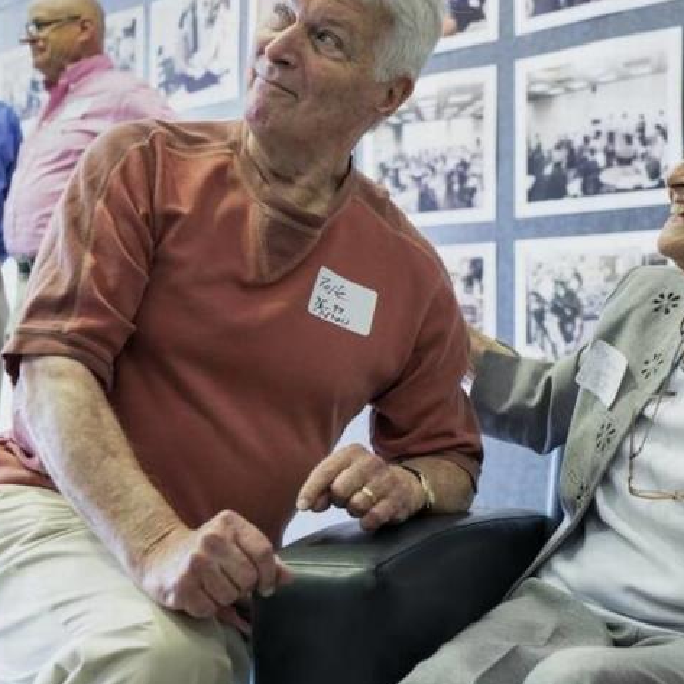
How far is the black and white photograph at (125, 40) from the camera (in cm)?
500.4
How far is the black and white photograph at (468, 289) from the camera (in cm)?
372.5
